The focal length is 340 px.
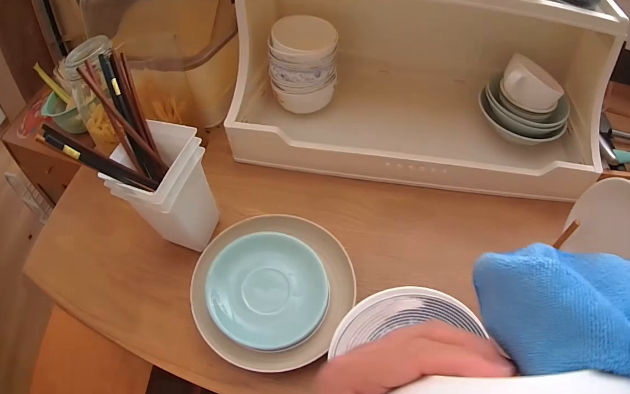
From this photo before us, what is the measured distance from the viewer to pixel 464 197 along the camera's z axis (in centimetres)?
44.0

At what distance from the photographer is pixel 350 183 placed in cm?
48.9

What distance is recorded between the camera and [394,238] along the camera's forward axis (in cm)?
42.3

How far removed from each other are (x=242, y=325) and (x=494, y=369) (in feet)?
0.97

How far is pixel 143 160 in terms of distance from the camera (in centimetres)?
38.5

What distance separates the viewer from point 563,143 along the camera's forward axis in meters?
0.46

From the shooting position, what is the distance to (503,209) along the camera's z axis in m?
0.42

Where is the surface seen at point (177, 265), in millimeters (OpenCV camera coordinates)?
(-187, 94, 431)

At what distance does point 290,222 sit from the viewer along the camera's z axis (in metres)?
0.43

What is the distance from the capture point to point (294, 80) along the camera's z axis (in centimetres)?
50.2

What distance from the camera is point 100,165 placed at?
0.31 metres

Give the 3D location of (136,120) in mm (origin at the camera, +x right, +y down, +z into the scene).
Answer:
(-220, -83, 367)

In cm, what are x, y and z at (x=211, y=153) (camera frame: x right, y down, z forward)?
(-17.9, -6.9, 56.7)
